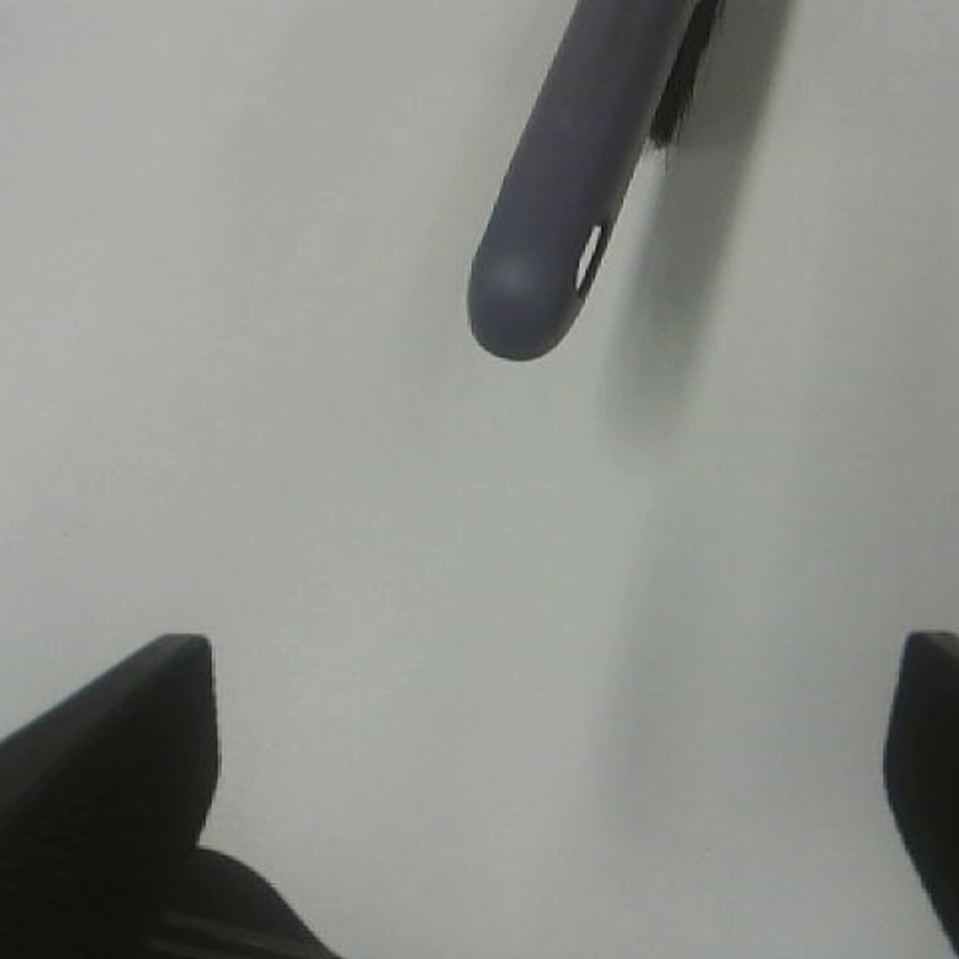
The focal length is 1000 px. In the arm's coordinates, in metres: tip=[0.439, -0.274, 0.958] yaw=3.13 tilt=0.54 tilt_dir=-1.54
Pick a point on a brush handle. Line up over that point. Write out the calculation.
Brush handle: pixel (564, 188)
Going straight down, the gripper lands at: (553, 654)
Gap right in the image ≈ 0.003 m
Gap up in the image ≈ 0.111 m
Image right, in the arm's axes = (cos(yaw), sin(yaw)) = (cos(3.13), sin(3.13)) = (-1.000, 0.012)
Image up, in the arm's axes = (-sin(yaw), cos(yaw)) = (-0.012, -1.000)
Move = gap right × image right + gap up × image up = 0.003 × (-1.000, 0.012) + 0.111 × (-0.012, -1.000) = (-0.004, -0.111) m
Goal = tip + move = (0.439, -0.274) + (-0.004, -0.111) = (0.435, -0.385) m
Distance to move = √((-0.004)² + (-0.111)²) = 0.111 m
Lined up before moving (within 0.02 m)? 0.111 ≥ 0.02, so no
